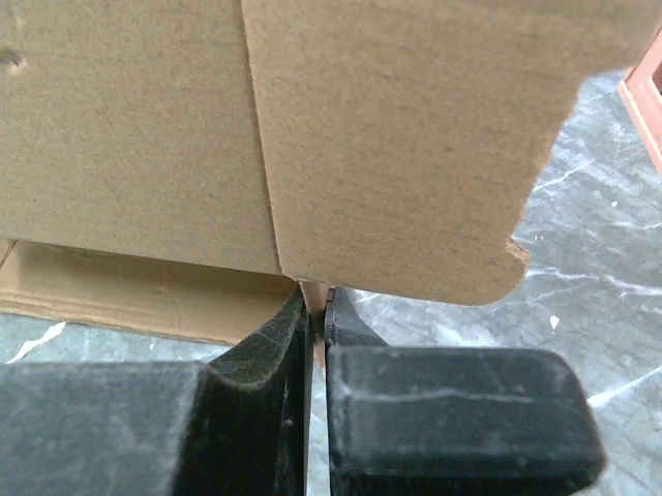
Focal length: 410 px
<question>closer one? the spot at pixel 538,321 / the spot at pixel 412,234</question>
<answer>The spot at pixel 412,234</answer>
<question>Say the depth of the spot at pixel 618,377.</question>
<answer>16.4 cm</answer>
<question>Does the gap between the lens and the spot at pixel 34,152 exceed 6 cm?</question>
<answer>Yep</answer>
<question>what depth is the spot at pixel 414,320 at</question>
<answer>18.4 cm</answer>
